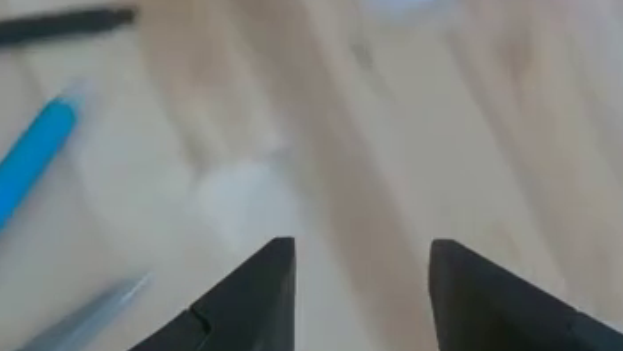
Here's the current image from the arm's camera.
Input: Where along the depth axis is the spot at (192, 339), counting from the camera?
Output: roughly 6.7 centimetres
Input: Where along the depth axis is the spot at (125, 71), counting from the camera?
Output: roughly 24.5 centimetres
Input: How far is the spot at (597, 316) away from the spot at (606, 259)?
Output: roughly 3.1 centimetres
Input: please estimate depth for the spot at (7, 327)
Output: roughly 21.0 centimetres
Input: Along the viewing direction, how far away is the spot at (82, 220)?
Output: roughly 22.7 centimetres
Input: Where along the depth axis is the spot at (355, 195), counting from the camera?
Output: roughly 26.7 centimetres
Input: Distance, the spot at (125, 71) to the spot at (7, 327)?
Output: roughly 11.0 centimetres
